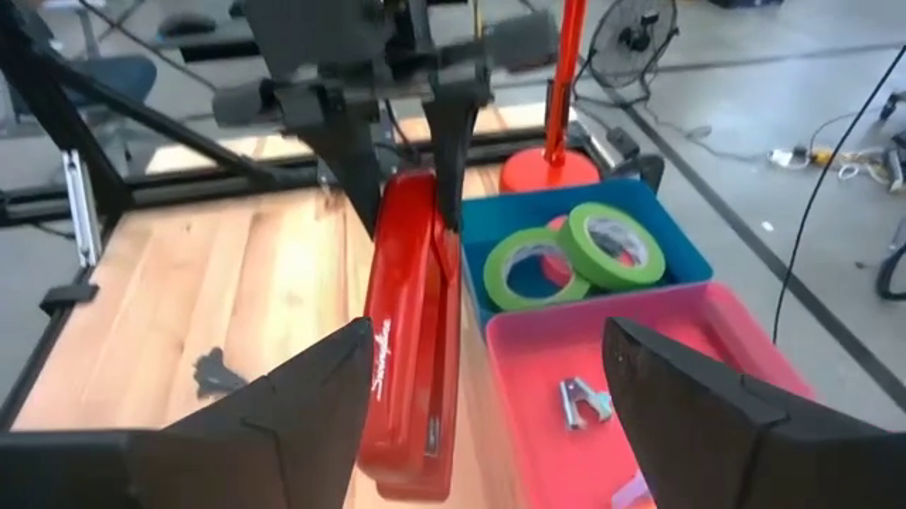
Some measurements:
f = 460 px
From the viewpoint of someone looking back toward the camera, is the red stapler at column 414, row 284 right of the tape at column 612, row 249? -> yes
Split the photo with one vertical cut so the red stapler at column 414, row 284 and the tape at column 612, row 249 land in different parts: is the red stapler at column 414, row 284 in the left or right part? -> left
